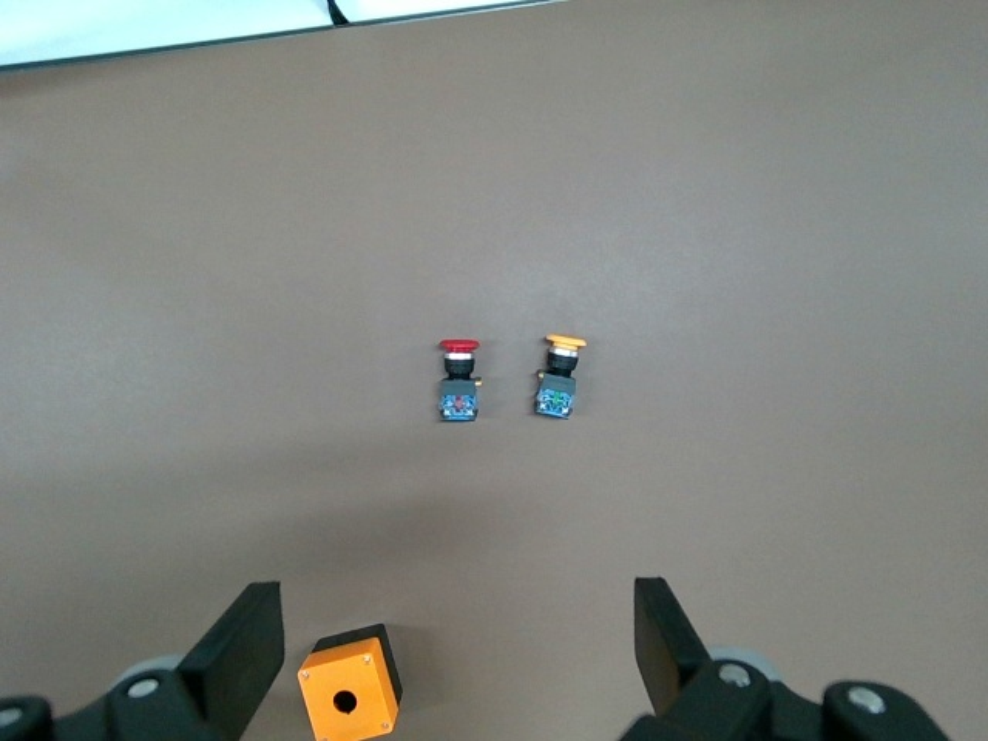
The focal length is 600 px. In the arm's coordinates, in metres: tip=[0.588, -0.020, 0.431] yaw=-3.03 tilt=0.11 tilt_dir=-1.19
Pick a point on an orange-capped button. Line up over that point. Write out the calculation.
Orange-capped button: at (559, 378)
Spot straight below the gripper: (495, 427)
Offset right in the image ≈ 0.063 m
Offset up in the image ≈ 0.048 m
Image right, in the arm's axes = (cos(yaw), sin(yaw)) = (cos(-3.03), sin(-3.03)) = (-0.994, -0.111)
Image up, in the arm's axes = (-sin(yaw), cos(yaw)) = (0.111, -0.994)
Move = offset right × image right + offset up × image up = 0.063 × (-0.994, -0.111) + 0.048 × (0.111, -0.994) = (-0.057, -0.055) m
Target = tip + move = (0.588, -0.020) + (-0.057, -0.055) = (0.531, -0.075) m
Length of the move = √((-0.057)² + (-0.055)²) = 0.079 m
Lined up to begin with (within 0.02 m)? 0.079 ≥ 0.02, so no
